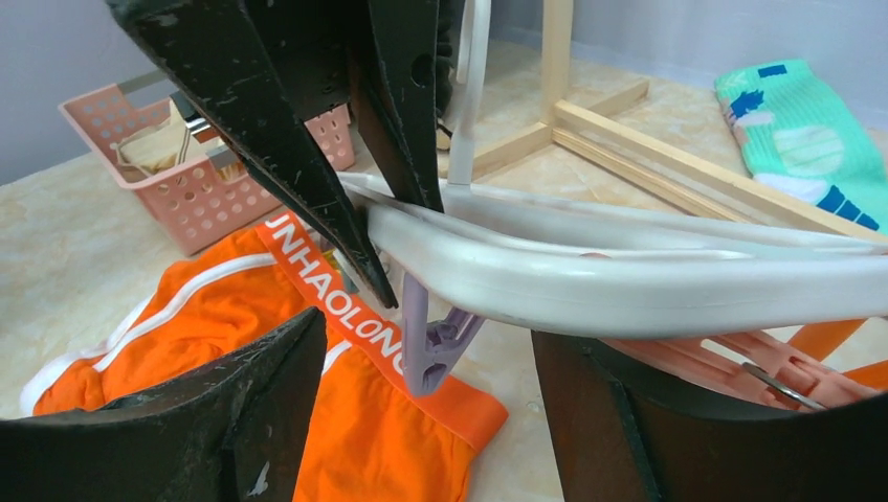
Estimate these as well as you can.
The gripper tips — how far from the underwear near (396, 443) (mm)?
129
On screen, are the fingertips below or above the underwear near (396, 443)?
Above
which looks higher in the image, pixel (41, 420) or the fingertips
The fingertips
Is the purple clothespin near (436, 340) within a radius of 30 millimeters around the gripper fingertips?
Yes
